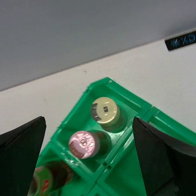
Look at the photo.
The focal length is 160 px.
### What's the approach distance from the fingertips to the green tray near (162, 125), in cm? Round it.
Approx. 9 centimeters.

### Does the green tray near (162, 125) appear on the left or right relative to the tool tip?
Right.

